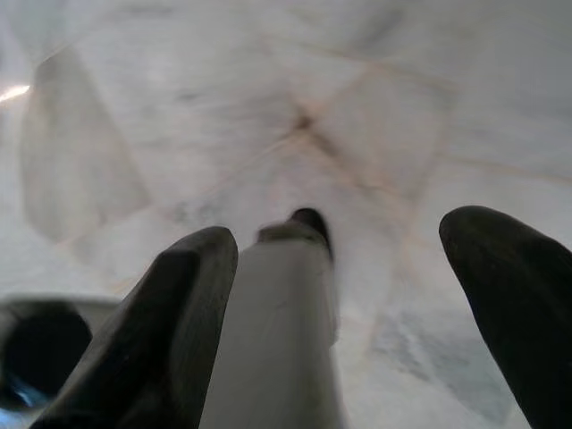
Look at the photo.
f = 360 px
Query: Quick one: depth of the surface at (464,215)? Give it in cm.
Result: 9.3 centimetres.
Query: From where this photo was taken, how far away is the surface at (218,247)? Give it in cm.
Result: 8.8 centimetres.
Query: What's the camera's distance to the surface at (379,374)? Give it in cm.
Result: 61.4 centimetres.
